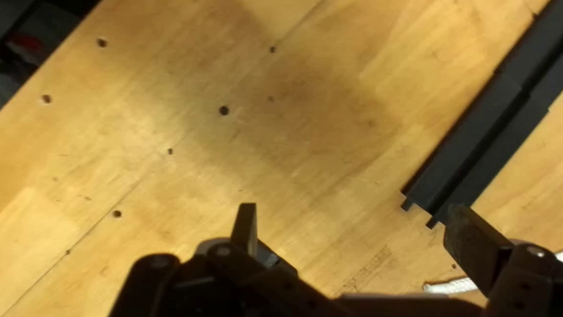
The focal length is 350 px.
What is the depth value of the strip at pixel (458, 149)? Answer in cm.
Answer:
Somewhere near 36.4 cm.
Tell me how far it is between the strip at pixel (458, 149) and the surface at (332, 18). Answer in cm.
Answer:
Just about 18.5 cm.
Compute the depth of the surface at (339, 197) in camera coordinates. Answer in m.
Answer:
The camera is 0.377 m from the surface at (339, 197).
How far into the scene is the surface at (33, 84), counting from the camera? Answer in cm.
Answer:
Somewhere near 35.6 cm.
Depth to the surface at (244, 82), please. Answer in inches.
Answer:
Estimated at 14.1 in.
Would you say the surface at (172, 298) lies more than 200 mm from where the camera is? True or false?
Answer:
False.
